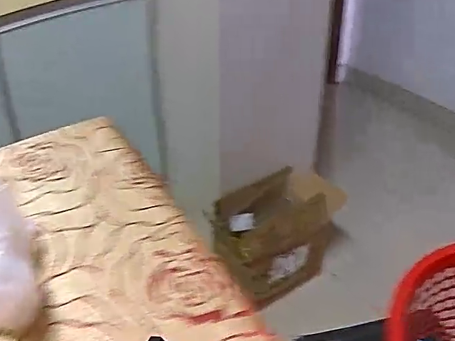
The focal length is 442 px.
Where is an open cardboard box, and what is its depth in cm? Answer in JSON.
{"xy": [282, 227], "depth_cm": 103.4}
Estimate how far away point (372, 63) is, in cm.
223.0
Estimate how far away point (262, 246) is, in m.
1.001
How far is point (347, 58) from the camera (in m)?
2.329
